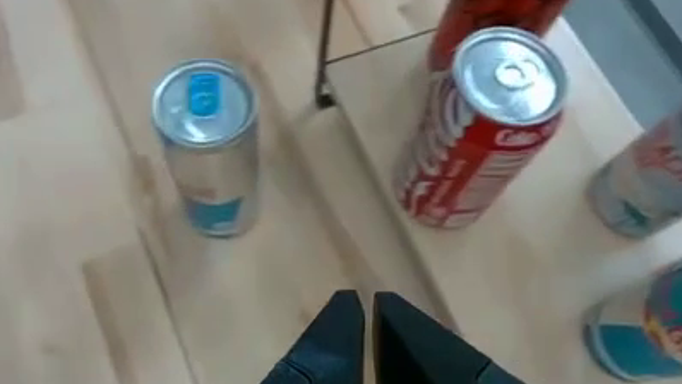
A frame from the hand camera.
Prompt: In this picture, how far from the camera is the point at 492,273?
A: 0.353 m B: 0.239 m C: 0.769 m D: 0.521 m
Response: A

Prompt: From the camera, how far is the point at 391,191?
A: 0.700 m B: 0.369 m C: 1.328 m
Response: B

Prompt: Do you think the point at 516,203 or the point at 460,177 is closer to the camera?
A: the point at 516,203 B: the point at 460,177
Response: B

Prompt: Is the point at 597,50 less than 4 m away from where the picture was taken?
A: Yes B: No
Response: A

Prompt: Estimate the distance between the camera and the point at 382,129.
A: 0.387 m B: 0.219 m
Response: A

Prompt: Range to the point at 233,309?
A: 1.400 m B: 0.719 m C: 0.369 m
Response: C

